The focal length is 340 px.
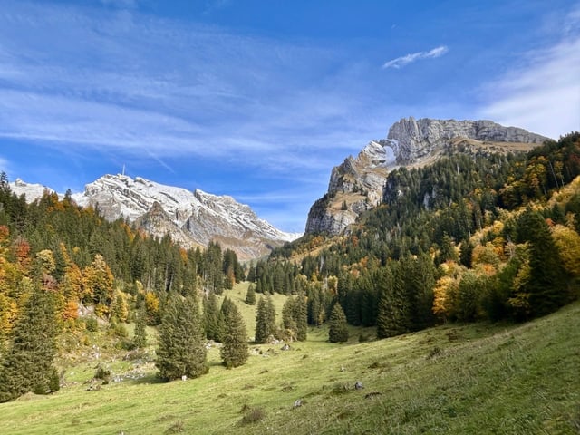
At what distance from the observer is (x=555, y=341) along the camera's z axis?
2127 cm

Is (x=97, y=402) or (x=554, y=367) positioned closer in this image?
(x=554, y=367)

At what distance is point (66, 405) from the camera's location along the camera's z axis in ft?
148

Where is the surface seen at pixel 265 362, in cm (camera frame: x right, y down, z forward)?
(-505, 2945, 6975)

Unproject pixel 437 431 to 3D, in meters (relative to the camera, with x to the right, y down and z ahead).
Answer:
(5.34, 7.78, 12.50)

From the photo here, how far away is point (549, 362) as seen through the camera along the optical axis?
16.8 meters

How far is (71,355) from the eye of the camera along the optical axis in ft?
259

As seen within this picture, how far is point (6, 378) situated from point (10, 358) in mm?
2993

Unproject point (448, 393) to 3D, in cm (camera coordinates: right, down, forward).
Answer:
(775, 863, 1688)

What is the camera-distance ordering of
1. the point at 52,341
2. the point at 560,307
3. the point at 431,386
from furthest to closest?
1. the point at 52,341
2. the point at 560,307
3. the point at 431,386

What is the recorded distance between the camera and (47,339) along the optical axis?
202ft

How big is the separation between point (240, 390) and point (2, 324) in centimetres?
6185

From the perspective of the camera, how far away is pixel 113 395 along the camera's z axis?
162 ft

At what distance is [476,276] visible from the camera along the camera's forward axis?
7531cm

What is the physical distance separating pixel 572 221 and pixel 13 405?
109875 millimetres

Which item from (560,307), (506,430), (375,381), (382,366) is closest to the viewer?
(506,430)

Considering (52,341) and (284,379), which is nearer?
(284,379)

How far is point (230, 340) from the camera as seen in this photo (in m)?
71.6

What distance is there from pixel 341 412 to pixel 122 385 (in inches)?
2134

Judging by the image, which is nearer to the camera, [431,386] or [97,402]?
[431,386]

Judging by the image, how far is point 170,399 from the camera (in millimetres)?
43312

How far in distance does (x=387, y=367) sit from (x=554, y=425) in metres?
29.8

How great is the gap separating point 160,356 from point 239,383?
2091cm
